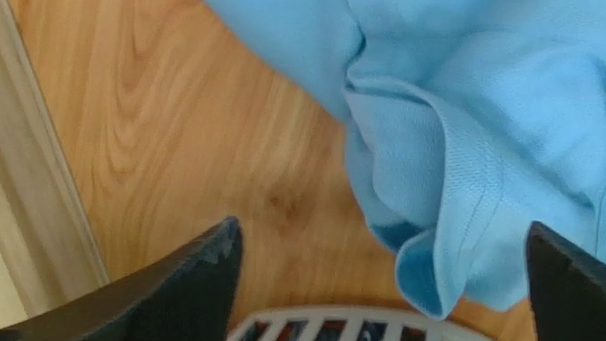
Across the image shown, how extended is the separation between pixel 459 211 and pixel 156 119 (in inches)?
7.88

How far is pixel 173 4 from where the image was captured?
1.042ft

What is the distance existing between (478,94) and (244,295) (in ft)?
0.71

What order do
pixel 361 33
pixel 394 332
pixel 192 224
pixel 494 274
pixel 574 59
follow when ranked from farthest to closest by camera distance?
pixel 192 224 → pixel 394 332 → pixel 361 33 → pixel 494 274 → pixel 574 59

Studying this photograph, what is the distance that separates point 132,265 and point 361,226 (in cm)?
14.9

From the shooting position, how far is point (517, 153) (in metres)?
0.21

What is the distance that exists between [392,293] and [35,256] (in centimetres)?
19.8

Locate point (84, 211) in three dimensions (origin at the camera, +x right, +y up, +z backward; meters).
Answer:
(-0.131, -0.025, -0.374)

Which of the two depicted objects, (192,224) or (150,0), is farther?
(192,224)

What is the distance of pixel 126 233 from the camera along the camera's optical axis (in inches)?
14.63

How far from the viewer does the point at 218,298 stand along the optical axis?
13.2cm

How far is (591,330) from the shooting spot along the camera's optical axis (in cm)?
9.5

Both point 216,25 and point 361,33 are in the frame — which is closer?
point 361,33

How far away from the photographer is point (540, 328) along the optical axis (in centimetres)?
12.8

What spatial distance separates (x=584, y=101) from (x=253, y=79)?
0.18 meters

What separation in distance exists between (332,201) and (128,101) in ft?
0.42

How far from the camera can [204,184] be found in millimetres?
347

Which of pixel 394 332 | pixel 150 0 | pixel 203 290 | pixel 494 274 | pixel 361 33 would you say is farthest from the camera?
pixel 150 0

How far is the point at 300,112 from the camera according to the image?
31.8 cm

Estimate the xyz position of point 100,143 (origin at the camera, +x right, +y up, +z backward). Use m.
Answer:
(-0.117, 0.016, -0.356)

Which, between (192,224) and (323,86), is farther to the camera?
(192,224)

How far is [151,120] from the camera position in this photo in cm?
34.3

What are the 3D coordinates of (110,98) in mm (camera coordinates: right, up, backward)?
(-108, 41, -345)
